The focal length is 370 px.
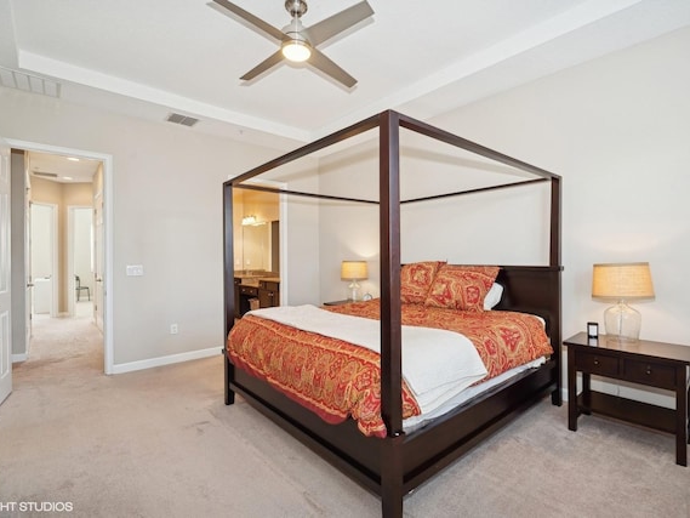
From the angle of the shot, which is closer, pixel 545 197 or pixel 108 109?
pixel 545 197

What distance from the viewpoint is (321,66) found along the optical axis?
256cm

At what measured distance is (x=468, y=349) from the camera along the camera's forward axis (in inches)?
80.2

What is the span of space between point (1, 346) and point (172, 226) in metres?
1.86

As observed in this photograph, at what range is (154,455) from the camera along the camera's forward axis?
2.35 m

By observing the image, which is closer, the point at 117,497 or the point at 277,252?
the point at 117,497

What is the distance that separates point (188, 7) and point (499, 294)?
10.8ft

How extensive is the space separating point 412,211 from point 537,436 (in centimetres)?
265

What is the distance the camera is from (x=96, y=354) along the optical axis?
189 inches

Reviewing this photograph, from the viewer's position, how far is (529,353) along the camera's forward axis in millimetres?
2564

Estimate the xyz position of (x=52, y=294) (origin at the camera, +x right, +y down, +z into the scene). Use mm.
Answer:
(-5969, 720, 7770)

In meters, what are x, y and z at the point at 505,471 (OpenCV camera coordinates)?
(0.92, 1.21, 2.05)

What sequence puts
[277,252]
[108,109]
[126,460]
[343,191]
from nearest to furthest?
[126,460], [108,109], [343,191], [277,252]

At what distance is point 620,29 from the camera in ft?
8.15

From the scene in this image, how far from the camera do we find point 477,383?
2.14 meters

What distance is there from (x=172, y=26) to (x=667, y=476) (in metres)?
4.32

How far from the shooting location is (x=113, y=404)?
3169mm

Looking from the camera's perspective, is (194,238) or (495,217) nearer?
(495,217)

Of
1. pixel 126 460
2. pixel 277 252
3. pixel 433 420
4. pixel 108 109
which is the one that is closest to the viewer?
pixel 433 420

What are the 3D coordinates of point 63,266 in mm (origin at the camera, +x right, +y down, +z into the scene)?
(-5823, 150, 7865)

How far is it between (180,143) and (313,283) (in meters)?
2.61

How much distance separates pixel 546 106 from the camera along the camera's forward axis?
3.17 metres

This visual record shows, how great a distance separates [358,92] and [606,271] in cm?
288
